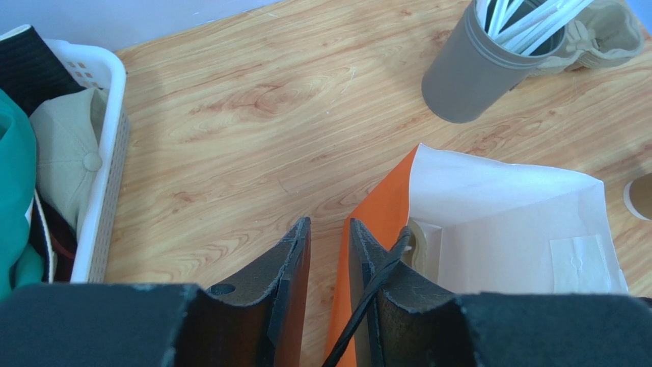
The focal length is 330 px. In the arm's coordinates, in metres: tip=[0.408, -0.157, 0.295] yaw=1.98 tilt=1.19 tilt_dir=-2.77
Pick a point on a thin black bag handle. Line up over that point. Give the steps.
Thin black bag handle: at (377, 282)
Spot straight below the gripper: (311, 269)
Error right in the picture ~ 0.006 m
Error up in the picture ~ -0.024 m
Picture right, in the arm's axes = (cos(yaw), sin(yaw)) = (cos(1.98), sin(1.98)) = (-0.398, 0.917)
Picture up, in the arm's axes = (-sin(yaw), cos(yaw)) = (-0.917, -0.398)
Move = error right * picture right + error up * picture up = 0.006 * (-0.398, 0.917) + (-0.024) * (-0.917, -0.398) = (0.020, 0.015) m
New position = tip + move = (0.408, -0.157) + (0.020, 0.015) = (0.428, -0.142) m
Length of the move = sqrt(0.020**2 + 0.015**2) = 0.025 m
Lined up to begin with (within 0.02 m)? 0.025 >= 0.02, so no
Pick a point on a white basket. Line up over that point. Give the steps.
White basket: at (96, 68)
Spot straight below the gripper: (311, 269)
Error right in the picture ~ -0.245 m
Error up in the picture ~ 0.205 m
Picture right, in the arm's axes = (cos(yaw), sin(yaw)) = (cos(1.98), sin(1.98)) = (-0.398, 0.917)
Picture up, in the arm's axes = (-sin(yaw), cos(yaw)) = (-0.917, -0.398)
Move = error right * picture right + error up * picture up = -0.245 * (-0.398, 0.917) + 0.205 * (-0.917, -0.398) = (-0.090, -0.306) m
New position = tip + move = (0.408, -0.157) + (-0.090, -0.306) = (0.318, -0.463) m
Length of the move = sqrt((-0.090)**2 + (-0.306)**2) = 0.319 m
Lined up to begin with (within 0.02 m)? 0.319 >= 0.02, so no
